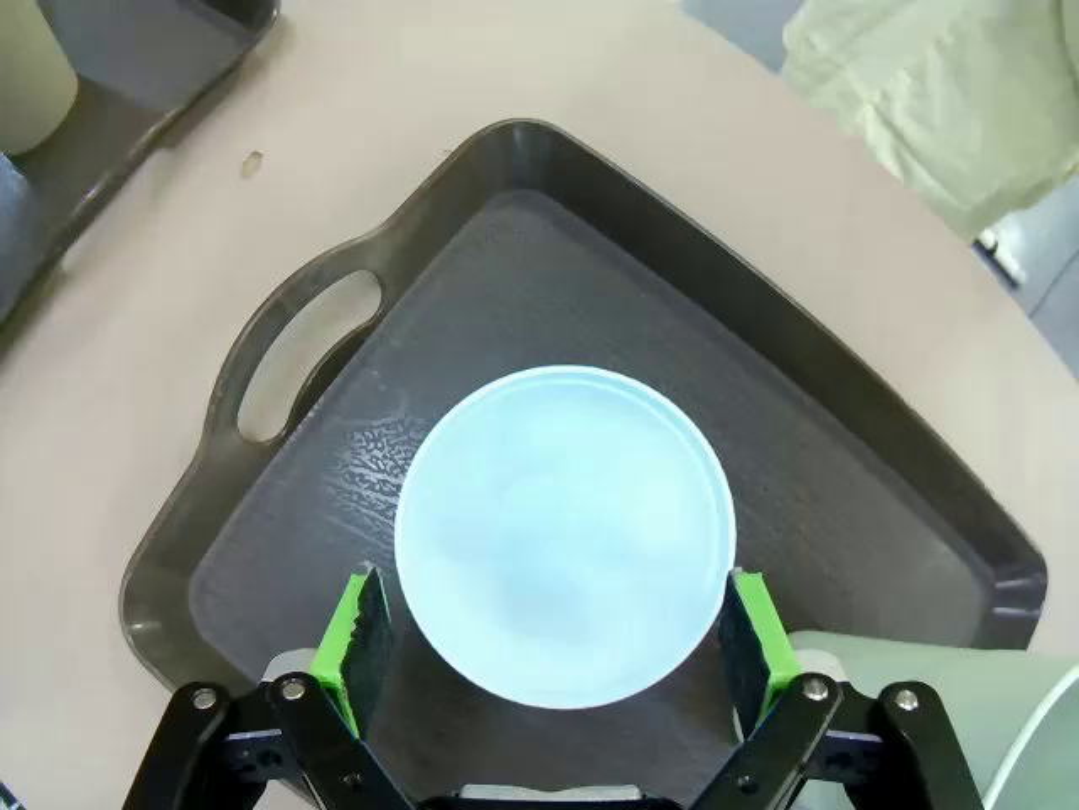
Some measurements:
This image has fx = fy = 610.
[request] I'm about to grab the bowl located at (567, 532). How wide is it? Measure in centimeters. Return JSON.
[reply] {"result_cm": 11.1}
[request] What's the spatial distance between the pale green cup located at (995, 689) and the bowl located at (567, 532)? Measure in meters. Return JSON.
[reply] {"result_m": 0.138}
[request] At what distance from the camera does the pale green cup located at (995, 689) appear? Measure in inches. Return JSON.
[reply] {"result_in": 4.6}
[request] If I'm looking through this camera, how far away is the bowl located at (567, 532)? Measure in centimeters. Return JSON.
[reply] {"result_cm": 19.4}
